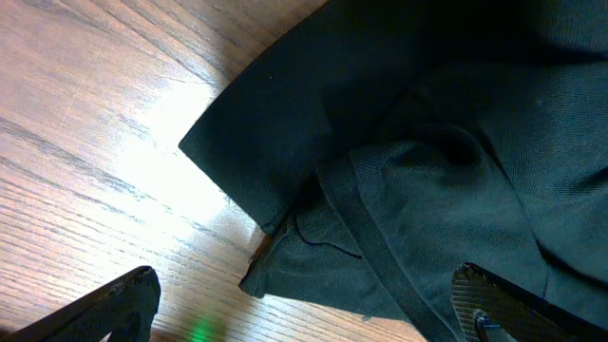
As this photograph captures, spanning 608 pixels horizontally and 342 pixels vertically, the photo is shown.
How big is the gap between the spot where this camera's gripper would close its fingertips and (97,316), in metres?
0.053

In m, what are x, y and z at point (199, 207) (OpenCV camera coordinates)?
(-0.061, 0.021, 0.176)

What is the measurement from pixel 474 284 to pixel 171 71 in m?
0.151

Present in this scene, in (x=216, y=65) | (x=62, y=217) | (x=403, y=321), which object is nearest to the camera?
(x=216, y=65)

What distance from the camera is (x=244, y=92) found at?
0.510 ft

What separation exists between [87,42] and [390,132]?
15.4cm

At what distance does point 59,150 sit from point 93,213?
1.50 inches

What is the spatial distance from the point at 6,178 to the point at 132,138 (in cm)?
7.1

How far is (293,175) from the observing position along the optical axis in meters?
0.174

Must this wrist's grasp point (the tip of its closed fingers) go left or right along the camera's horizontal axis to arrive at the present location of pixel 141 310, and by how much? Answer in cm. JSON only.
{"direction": "left", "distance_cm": 4.5}

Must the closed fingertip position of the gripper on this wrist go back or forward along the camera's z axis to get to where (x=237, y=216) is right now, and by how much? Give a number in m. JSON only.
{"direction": "forward", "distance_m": 0.085}

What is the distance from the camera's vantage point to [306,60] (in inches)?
5.99

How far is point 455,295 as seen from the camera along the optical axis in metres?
0.094

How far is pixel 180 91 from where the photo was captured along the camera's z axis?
0.152 meters

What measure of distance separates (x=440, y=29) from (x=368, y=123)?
58 mm

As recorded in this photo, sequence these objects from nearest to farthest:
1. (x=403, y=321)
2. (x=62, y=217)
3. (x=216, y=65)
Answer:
(x=216, y=65) < (x=62, y=217) < (x=403, y=321)

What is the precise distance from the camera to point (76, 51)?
5.58 inches

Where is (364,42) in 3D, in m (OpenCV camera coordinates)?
(0.029, -0.064, 0.151)

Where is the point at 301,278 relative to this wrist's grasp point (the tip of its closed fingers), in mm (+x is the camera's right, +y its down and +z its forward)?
(-2, 35, 101)

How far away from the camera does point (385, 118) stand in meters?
0.167

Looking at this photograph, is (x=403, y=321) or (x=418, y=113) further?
(x=403, y=321)

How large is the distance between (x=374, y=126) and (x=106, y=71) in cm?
13.7

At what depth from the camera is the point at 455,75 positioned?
158 millimetres

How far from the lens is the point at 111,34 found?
0.461 feet

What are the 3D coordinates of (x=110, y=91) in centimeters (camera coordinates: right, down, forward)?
(-9.5, -3.9, 14.9)

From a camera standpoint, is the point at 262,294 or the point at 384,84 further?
the point at 262,294
